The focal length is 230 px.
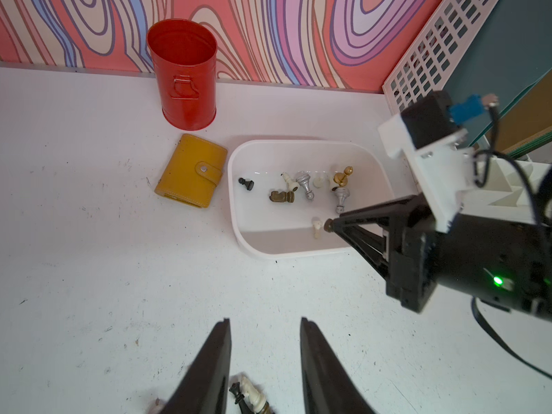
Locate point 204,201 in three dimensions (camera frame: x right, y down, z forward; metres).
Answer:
(-0.105, -0.007, 0.333)

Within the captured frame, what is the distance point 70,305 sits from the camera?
0.840 feet

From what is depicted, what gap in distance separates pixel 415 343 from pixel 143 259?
0.394 meters

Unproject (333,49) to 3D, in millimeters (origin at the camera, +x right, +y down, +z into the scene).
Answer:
(118, -305, 482)

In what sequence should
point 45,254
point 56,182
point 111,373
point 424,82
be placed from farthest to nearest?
point 424,82
point 56,182
point 45,254
point 111,373

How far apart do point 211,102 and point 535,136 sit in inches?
21.16

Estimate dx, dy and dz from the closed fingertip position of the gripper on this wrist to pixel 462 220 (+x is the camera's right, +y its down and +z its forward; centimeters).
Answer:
(14.6, -4.0, 8.7)

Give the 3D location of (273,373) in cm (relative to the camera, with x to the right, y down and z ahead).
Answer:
(-0.4, 18.8, 28.3)

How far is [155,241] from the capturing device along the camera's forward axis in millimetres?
307

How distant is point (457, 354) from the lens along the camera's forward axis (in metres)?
0.354

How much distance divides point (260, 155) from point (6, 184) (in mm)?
345

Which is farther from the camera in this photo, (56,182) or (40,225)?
(56,182)

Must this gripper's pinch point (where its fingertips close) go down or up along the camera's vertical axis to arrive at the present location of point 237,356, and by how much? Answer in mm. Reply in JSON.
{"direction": "down", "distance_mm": 119}

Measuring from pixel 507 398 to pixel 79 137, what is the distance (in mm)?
719

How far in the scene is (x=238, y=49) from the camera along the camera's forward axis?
44.1cm

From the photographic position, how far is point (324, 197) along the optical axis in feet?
1.324

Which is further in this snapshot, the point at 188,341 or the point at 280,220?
the point at 280,220

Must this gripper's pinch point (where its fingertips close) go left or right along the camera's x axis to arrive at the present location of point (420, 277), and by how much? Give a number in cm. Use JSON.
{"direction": "right", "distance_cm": 10.8}

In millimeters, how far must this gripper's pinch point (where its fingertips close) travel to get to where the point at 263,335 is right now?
226

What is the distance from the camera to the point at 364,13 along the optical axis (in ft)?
1.427

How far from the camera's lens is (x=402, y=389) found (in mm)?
315

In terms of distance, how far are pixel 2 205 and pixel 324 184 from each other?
1.502 ft

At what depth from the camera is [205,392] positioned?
6.2cm

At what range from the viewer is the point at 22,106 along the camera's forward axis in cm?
33.4

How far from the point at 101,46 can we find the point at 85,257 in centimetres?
34.8

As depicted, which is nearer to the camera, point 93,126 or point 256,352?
point 256,352

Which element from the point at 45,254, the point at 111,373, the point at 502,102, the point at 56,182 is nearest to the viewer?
the point at 111,373
